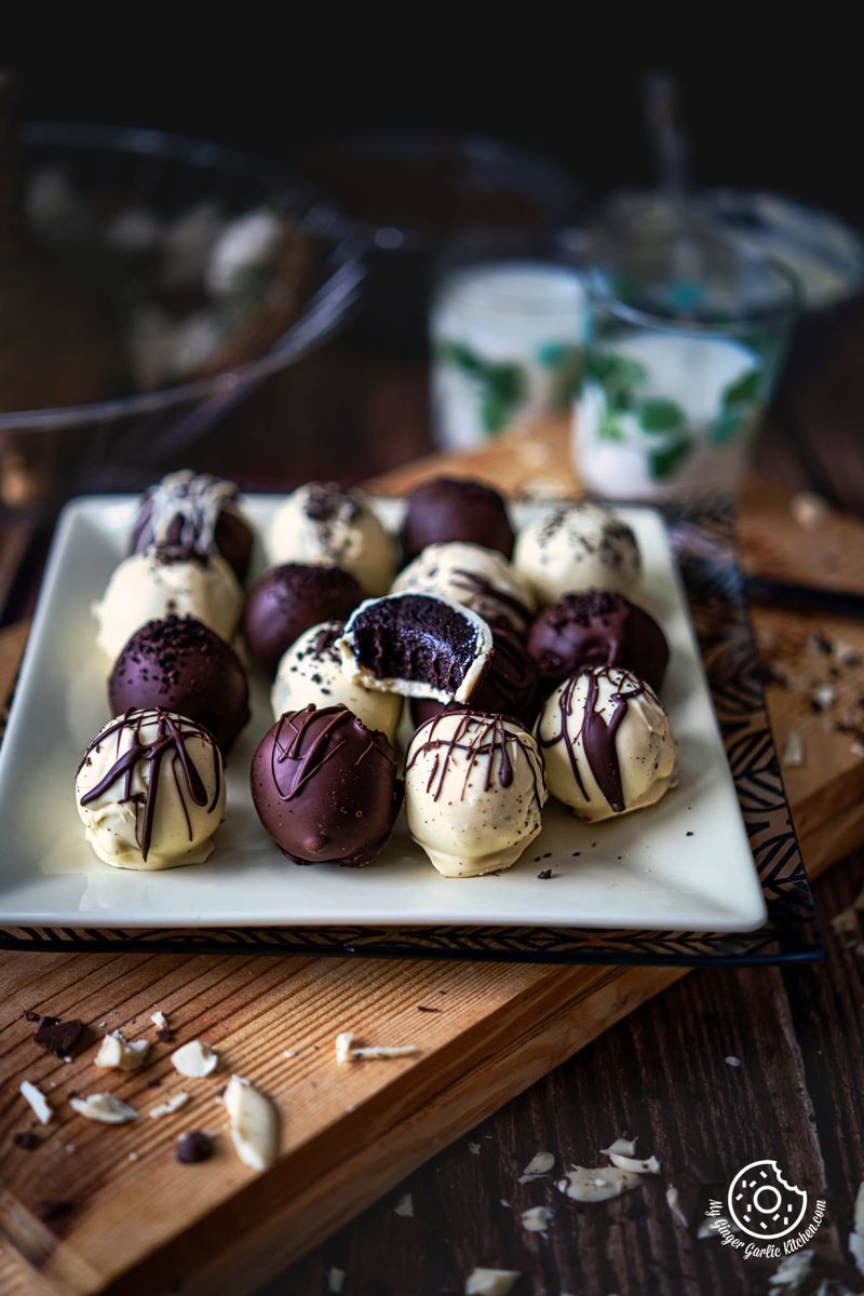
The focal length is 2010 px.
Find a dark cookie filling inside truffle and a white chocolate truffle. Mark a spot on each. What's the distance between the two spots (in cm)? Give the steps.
Dark cookie filling inside truffle: at (415, 640), depth ~ 45.1 cm
White chocolate truffle: at (473, 792), depth ~ 42.1 cm
Gap in the image plane ~ 3.4 cm
Depth gap = 45.1 - 42.1 = 3.0 cm
Straight-line distance = sqrt(gap in the image plane**2 + depth gap**2) = sqrt(3.4**2 + 3.0**2) = 4.5 cm
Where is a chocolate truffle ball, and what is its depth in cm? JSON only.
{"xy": [325, 786], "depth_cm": 42.0}
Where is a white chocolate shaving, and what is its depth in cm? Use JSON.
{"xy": [252, 1123], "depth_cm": 40.2}
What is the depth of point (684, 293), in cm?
65.7
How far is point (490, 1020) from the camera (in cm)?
42.3
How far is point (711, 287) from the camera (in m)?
0.654
